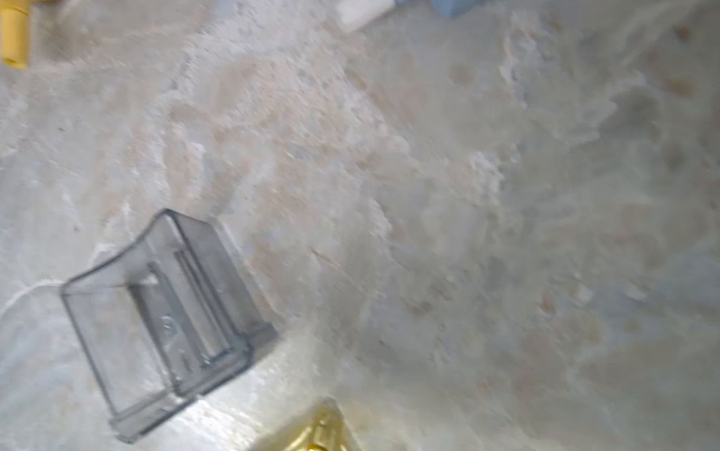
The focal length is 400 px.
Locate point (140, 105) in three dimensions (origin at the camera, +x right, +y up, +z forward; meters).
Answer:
(-0.099, 0.051, 0.167)

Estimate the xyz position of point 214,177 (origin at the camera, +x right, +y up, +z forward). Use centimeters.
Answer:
(-6.3, 1.9, 16.4)

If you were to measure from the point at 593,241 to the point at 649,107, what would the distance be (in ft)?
0.156

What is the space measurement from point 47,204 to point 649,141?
0.247m

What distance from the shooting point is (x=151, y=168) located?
0.165 metres

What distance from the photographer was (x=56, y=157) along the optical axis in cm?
16.6

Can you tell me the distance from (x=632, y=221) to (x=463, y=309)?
0.064 m

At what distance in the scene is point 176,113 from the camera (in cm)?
16.7

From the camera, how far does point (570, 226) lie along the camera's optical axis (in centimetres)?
16.1

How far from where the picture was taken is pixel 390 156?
6.46 inches

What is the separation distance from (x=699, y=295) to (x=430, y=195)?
9.4 cm

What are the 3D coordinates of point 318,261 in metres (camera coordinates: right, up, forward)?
(-0.018, -0.014, 0.161)

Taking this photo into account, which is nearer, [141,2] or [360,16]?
[360,16]

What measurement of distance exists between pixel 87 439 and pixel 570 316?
20.5 cm

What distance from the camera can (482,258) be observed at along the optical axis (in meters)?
0.161

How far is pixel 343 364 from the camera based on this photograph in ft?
0.517

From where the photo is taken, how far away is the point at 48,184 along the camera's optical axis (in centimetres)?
16.5

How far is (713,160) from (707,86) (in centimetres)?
2.4

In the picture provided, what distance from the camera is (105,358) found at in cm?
15.8
